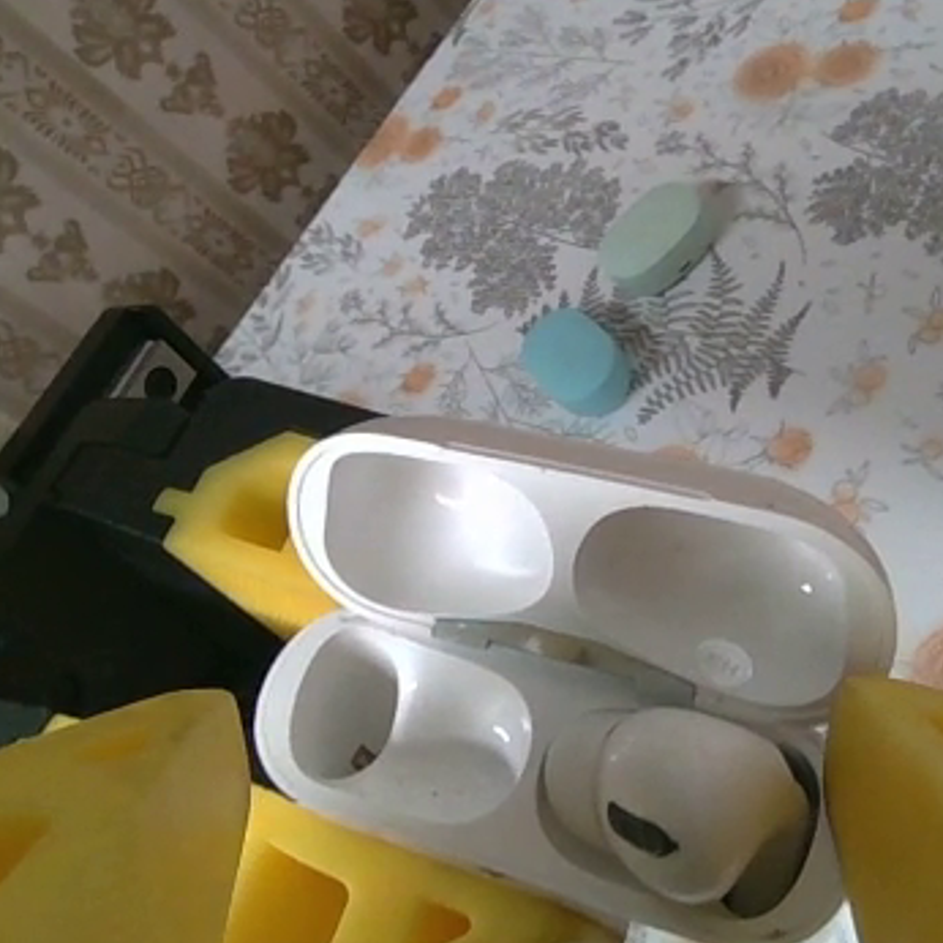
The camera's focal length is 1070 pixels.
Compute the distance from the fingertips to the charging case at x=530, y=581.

14 mm

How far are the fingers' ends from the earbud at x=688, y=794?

14 mm

